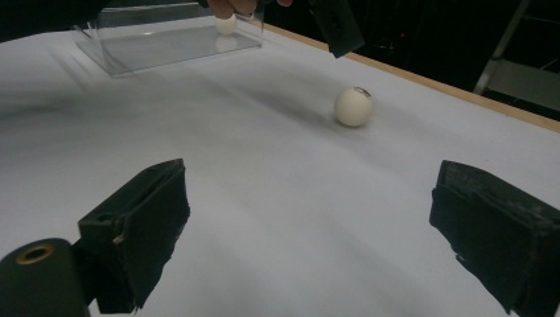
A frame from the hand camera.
Prompt: What would you say the width of the white ball at (354, 101) is?
Response: 3.7 cm

Prompt: Please tell me the depth of the white ball at (354, 101) as seen from the camera.
Response: 28.0 cm

